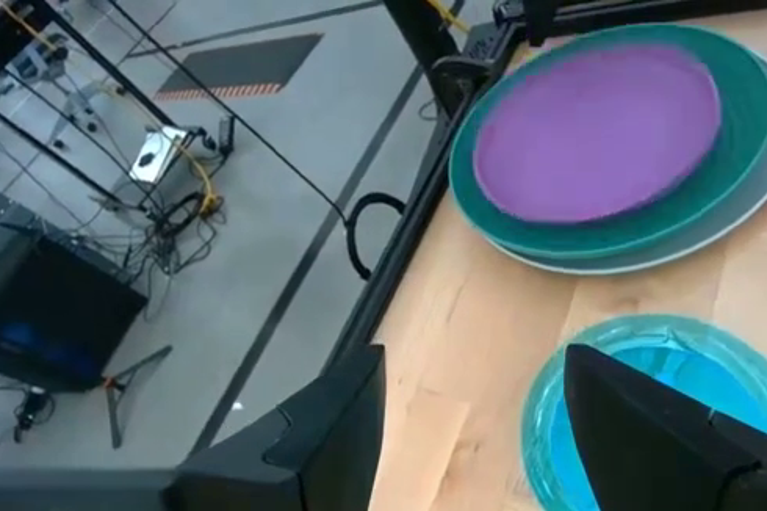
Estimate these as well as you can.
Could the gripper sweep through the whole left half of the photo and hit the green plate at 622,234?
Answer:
no
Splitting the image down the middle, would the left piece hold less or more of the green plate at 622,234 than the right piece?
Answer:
less
